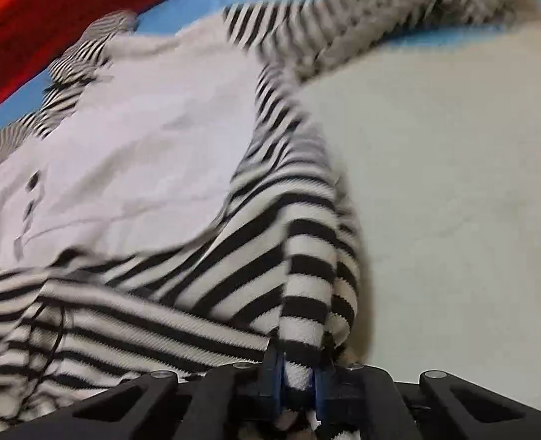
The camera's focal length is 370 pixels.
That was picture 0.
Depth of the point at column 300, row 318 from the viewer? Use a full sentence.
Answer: The point at column 300, row 318 lies at roughly 11.7 cm from the camera.
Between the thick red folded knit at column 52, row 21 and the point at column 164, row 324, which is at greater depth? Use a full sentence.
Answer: Between the thick red folded knit at column 52, row 21 and the point at column 164, row 324, the object deeper in the scene is the thick red folded knit at column 52, row 21.
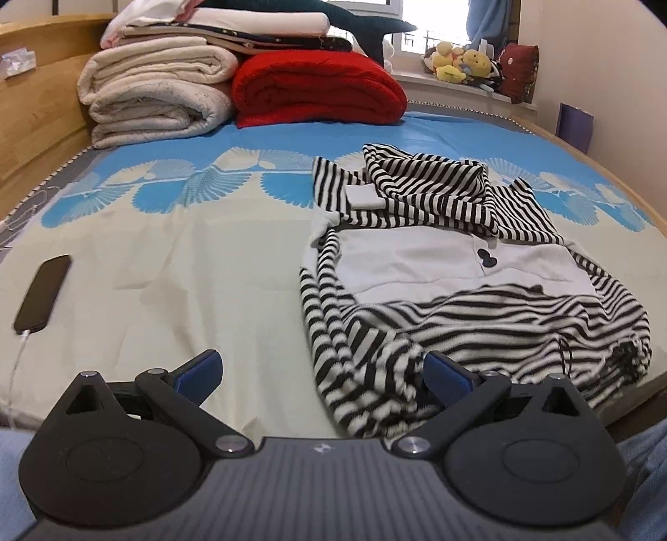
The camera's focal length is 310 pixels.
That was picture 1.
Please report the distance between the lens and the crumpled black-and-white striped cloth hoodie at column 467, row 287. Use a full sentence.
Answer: In this image, the depth of the crumpled black-and-white striped cloth hoodie at column 467, row 287 is roughly 34.7 cm.
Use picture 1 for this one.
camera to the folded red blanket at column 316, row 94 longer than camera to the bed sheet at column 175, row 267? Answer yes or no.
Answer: Yes.
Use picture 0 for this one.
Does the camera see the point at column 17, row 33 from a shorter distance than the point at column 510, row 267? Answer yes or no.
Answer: No.
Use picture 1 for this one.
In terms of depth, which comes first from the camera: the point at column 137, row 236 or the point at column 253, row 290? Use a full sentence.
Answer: From the camera's viewpoint, the closer of the point at column 137, row 236 and the point at column 253, row 290 is the point at column 253, row 290.
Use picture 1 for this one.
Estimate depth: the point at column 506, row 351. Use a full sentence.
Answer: Seen from the camera, the point at column 506, row 351 lies at a depth of 27.7 cm.
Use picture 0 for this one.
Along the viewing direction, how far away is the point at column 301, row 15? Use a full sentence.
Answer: The distance from the camera to the point at column 301, row 15 is 36.2 cm.
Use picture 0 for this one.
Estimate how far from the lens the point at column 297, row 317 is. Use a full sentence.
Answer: The distance between the lens and the point at column 297, row 317 is 11.7 cm.
